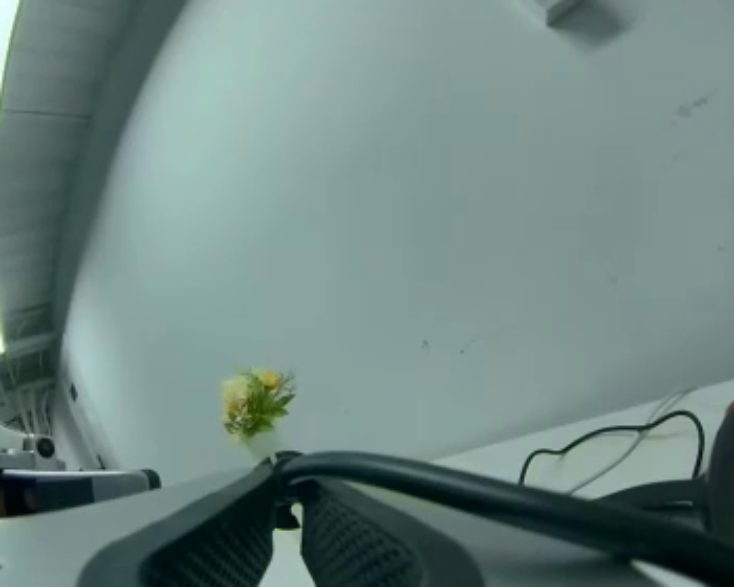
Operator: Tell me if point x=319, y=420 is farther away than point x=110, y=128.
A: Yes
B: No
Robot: B: No
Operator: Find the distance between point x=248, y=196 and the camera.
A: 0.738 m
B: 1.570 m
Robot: A: 0.738 m
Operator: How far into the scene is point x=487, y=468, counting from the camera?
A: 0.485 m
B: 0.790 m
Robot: A: 0.485 m
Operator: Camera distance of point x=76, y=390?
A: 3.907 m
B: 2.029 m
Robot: B: 2.029 m
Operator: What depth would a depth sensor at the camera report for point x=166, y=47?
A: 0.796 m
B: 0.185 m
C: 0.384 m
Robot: A: 0.796 m
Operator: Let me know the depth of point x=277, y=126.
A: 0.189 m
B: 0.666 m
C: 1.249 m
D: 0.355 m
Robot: B: 0.666 m
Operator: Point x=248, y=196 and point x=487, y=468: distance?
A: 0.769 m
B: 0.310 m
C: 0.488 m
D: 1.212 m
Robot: A: 0.769 m
